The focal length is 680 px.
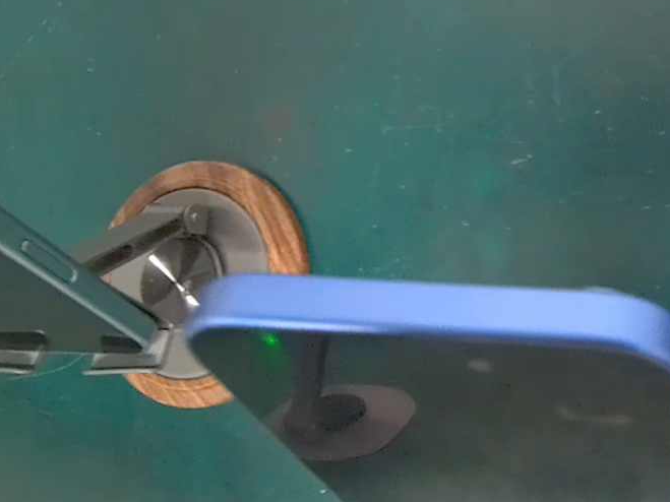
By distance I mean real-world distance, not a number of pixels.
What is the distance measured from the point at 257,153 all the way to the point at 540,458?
0.229m

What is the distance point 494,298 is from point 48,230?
0.317 meters

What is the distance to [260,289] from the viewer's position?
10.4 centimetres

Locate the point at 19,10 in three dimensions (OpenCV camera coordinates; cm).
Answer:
(-13.6, -10.7, 39.1)

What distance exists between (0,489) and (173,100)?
0.174 m

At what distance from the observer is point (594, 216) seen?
24.7cm

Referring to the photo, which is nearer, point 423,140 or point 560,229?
point 560,229

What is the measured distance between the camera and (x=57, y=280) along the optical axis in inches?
8.72

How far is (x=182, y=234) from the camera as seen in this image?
30.9cm

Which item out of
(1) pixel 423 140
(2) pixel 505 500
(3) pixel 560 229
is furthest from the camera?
(1) pixel 423 140

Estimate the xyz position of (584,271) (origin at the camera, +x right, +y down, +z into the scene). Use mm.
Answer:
(92, 8, 248)

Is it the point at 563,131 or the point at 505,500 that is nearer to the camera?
the point at 505,500

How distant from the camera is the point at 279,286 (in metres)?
0.103

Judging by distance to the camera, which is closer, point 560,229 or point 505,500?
point 505,500

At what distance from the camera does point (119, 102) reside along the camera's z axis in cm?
35.9

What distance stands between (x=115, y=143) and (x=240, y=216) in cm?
8.1

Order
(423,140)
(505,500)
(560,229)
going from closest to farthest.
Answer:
(505,500), (560,229), (423,140)

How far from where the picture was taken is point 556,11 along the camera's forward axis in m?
0.258

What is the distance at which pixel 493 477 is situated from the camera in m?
0.128

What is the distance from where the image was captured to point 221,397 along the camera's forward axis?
1.056 ft

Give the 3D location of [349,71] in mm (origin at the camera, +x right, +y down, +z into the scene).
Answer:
(8, -71, 303)

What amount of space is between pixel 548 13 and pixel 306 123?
0.111 metres
